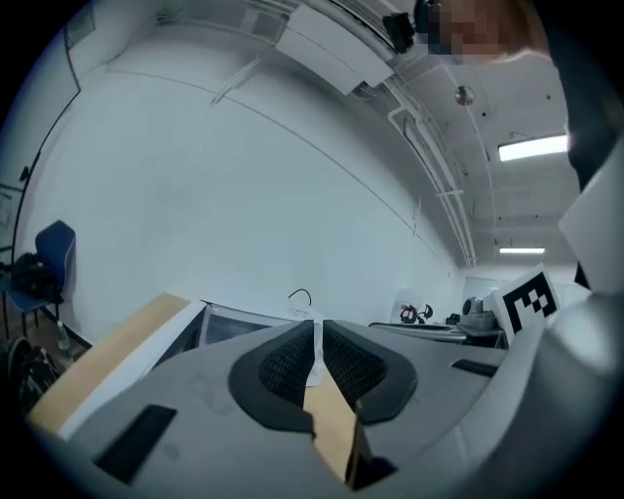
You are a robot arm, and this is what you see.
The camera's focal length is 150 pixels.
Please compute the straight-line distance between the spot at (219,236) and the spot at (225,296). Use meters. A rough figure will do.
about 0.36 meters
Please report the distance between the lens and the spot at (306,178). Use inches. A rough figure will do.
about 40 inches
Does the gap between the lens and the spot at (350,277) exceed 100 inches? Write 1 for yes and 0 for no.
0
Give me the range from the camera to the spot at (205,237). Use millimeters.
about 718 millimeters
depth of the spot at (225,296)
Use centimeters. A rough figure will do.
about 77 centimeters
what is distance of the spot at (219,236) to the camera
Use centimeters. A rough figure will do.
about 76 centimeters
